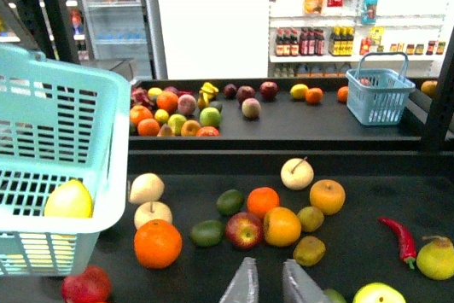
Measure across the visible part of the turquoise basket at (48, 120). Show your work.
Physical span ≈ 30.6 cm
Edges: (48, 59), (48, 275)
Span in the image = 275 - 59 = 216 px
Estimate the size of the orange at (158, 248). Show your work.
Physical span ≈ 9.8 cm
Edges: (158, 219), (158, 268)
Span in the image = 268 - 219 = 49 px
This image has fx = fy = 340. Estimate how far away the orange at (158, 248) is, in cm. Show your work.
Distance = focal length × physical span / span in the image = 340 × 9.8 / 49 = 68.0 cm
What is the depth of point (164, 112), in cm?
142.5
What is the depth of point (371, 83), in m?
1.649
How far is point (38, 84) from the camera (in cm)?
51.1
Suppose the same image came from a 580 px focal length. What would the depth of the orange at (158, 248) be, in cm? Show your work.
Distance = focal length × physical span / span in the image = 580 × 9.8 / 49 = 116.0 cm
